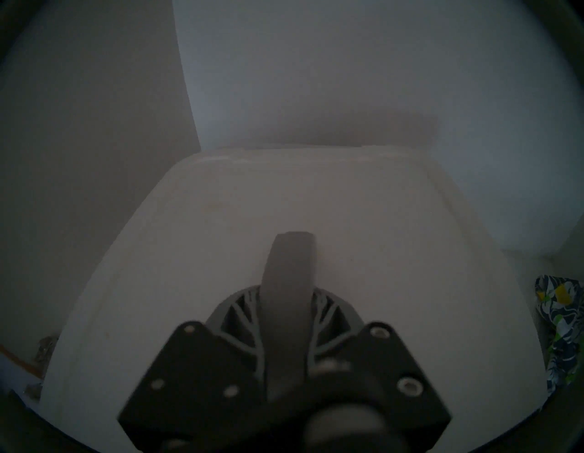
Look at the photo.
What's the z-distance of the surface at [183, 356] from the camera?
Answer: Approx. 0.060 meters.
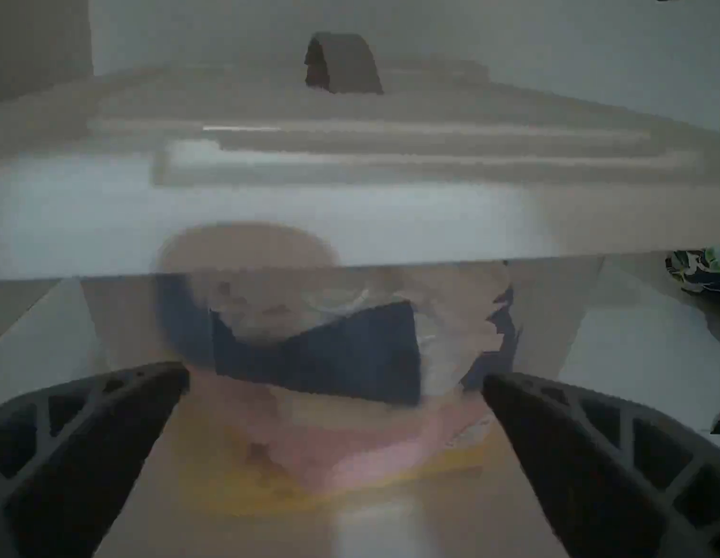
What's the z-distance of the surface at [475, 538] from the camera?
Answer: Approx. 0.266 meters.
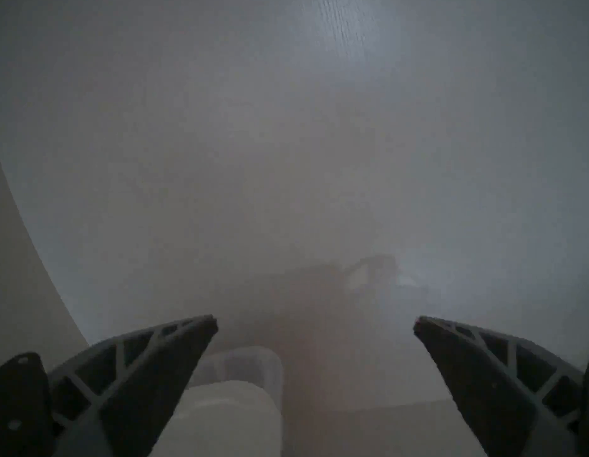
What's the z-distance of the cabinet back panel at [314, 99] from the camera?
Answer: Approx. 0.314 meters.
